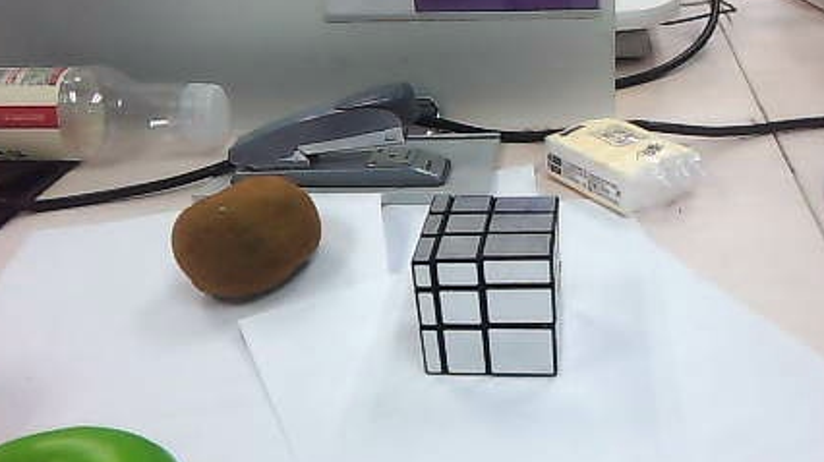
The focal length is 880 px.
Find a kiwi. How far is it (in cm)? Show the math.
Location: (244, 240)
Edges: (184, 271), (313, 207)
Apparent span = sqrt((313 - 184)^2 + (271 - 207)^2) = 144 px
True span: about 7.0 cm
Distance from the camera = focal length * true span / apparent span = 880 * 7.0 / 144 = 42.8 cm
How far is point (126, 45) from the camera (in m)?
0.614
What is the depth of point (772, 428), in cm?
33.6
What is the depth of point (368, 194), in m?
0.534
